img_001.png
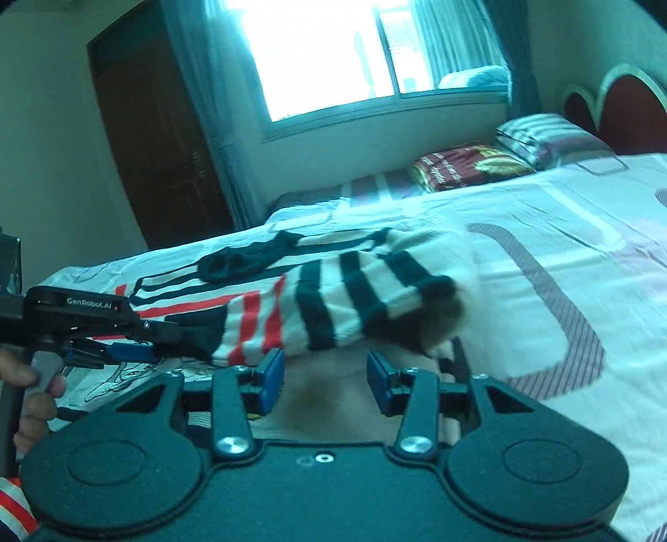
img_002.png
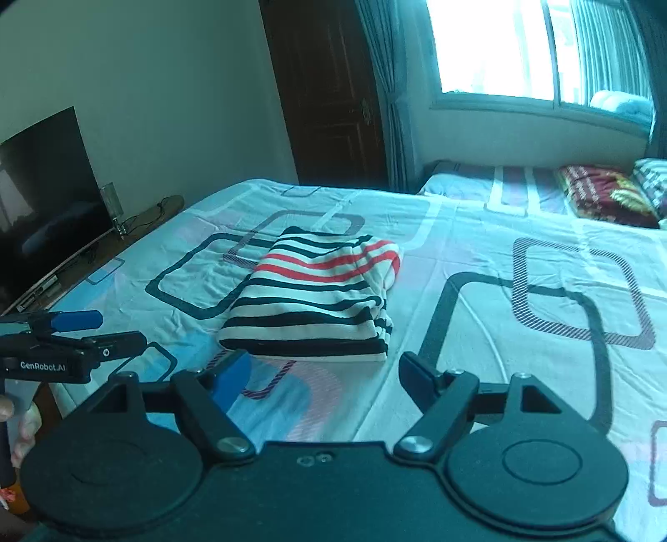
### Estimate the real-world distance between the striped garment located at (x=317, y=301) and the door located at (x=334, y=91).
2.20 m

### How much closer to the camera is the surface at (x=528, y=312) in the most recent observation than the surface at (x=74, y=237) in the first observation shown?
1.24 m

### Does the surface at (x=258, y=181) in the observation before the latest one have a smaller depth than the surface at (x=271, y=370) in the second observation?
no

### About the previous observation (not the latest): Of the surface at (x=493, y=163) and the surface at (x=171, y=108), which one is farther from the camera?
the surface at (x=171, y=108)

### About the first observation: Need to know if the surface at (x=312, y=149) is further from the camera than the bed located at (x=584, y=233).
yes

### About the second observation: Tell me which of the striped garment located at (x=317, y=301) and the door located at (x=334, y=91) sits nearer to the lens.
the striped garment

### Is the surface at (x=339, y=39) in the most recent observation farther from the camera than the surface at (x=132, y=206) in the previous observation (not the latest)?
no

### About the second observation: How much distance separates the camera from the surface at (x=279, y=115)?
2.40 m

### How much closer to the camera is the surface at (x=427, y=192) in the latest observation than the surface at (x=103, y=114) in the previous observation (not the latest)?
0.24 m

